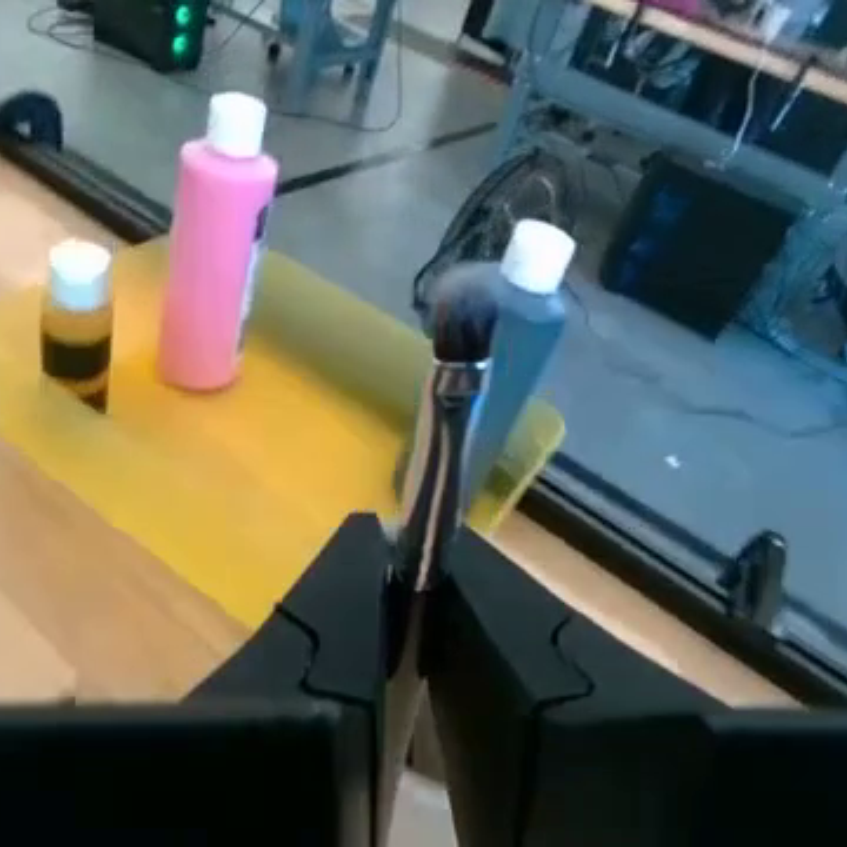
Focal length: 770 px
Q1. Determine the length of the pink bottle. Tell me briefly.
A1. About 0.166 metres.

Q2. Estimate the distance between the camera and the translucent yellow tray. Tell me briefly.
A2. The translucent yellow tray sits about 0.422 metres away.

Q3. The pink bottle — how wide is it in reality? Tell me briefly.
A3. Roughly 0.048 metres.

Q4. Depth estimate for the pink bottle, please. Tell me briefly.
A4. The pink bottle sits about 0.391 metres away.

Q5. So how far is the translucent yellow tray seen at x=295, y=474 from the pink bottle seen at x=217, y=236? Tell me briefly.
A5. Approximately 0.133 metres.

